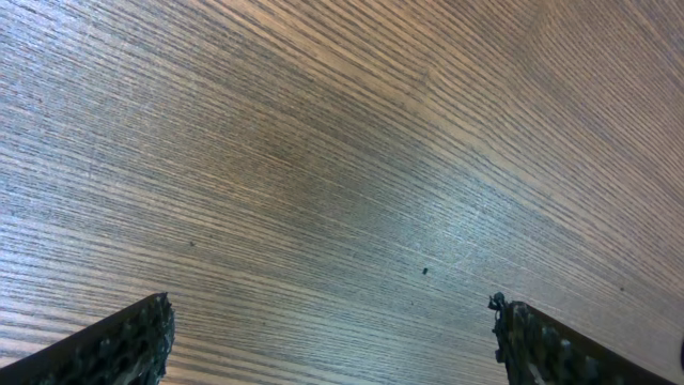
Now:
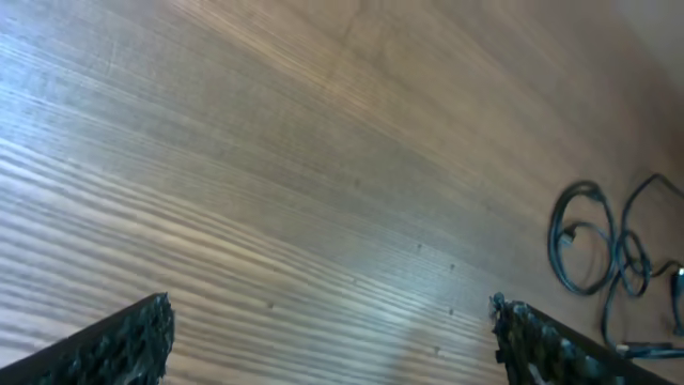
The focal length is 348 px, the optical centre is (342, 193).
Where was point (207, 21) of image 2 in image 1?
out of view
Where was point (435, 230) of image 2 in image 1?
hidden
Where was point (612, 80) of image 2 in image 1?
out of view
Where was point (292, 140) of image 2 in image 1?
[322, 210]
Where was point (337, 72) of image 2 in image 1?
[429, 71]
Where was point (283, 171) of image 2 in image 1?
[300, 262]
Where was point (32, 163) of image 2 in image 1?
out of view
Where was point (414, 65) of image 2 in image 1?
[583, 50]
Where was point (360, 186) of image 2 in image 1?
[429, 274]
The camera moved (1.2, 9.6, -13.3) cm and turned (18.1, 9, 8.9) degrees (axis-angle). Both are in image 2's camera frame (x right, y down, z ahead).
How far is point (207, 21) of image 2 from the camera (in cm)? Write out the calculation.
In image 1: out of view, so can't triangulate
Depth by eye ≈ 24.2 cm
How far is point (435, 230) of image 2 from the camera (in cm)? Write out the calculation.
In image 1: hidden, so can't triangulate
Depth by eye ≈ 33.2 cm
